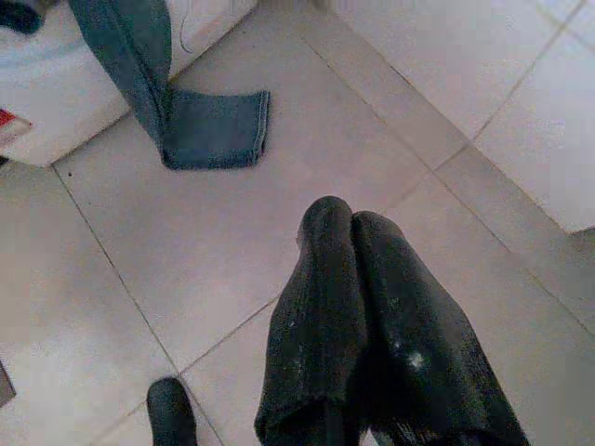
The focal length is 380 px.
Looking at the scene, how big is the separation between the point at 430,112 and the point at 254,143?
0.360m

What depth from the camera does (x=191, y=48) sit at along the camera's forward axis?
2.409 ft

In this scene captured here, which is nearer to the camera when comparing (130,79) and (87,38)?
(87,38)

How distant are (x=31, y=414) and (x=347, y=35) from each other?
0.926 meters

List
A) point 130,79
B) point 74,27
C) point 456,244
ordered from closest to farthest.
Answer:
1. point 74,27
2. point 130,79
3. point 456,244

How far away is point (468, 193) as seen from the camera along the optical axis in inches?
28.56

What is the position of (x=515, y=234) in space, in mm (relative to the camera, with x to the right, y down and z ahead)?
(410, 32, 711)

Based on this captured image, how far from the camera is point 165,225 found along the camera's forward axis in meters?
0.712

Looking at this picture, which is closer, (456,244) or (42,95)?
(42,95)

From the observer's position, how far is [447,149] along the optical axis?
0.745 m

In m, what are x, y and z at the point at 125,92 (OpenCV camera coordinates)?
(-0.286, -0.209, 0.628)

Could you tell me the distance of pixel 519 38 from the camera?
0.497 metres

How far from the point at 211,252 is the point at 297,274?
650mm

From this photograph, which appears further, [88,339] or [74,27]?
[88,339]

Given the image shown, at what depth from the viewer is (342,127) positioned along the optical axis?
2.507 ft

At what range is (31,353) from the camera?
2.194 ft

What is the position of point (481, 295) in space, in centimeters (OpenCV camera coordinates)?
(33.1, 13.9, 68.1)

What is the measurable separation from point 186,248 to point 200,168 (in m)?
0.158

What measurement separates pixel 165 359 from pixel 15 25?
1.730 feet

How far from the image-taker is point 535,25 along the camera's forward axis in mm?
469

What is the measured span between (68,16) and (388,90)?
0.562 m

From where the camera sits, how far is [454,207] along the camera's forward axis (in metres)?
0.722

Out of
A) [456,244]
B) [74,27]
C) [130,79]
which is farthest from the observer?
[456,244]
